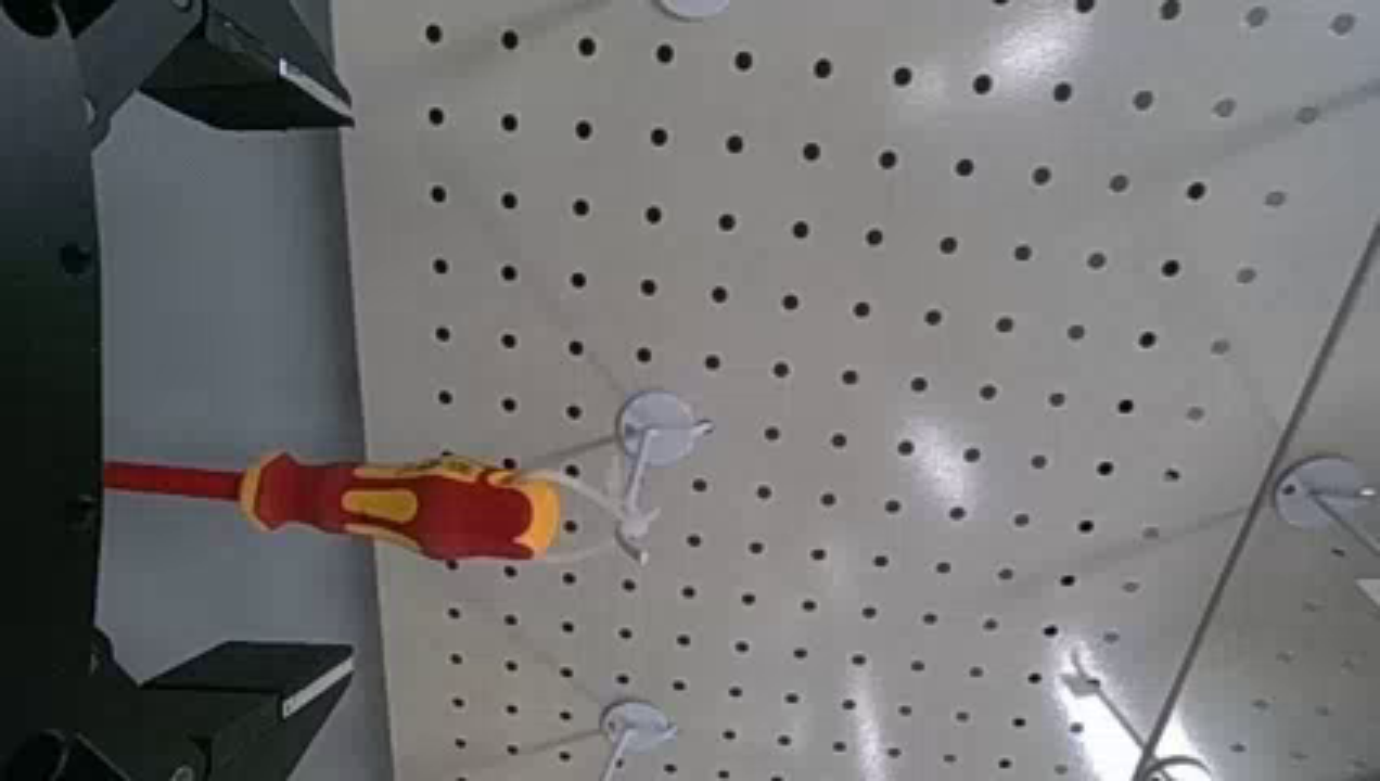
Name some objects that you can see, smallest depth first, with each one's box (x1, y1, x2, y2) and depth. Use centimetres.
- white pegboard: [335, 0, 1380, 781]; 28.3 cm
- white pegboard hook: [1273, 456, 1380, 556]; 29.7 cm
- white pegboard hook: [615, 390, 713, 563]; 30.5 cm
- white pegboard hook: [602, 700, 677, 781]; 36.8 cm

